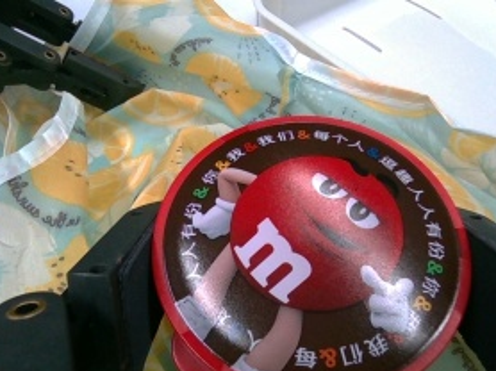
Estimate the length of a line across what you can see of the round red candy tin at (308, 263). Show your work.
True size ≈ 6.6 cm
Edges: (156, 263), (468, 263)
Size in pixels = 468 − 156 = 312 px
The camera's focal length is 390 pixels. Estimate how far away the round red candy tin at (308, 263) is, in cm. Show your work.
Depth = focal length × true size ÷ size in pixels = 390 × 6.6 ÷ 312 = 8.2 cm
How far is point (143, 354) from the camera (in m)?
0.082
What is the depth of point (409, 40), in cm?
25.9
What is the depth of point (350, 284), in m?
0.080
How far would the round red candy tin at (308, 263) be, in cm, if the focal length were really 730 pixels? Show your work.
Depth = focal length × true size ÷ size in pixels = 730 × 6.6 ÷ 312 = 15.4 cm
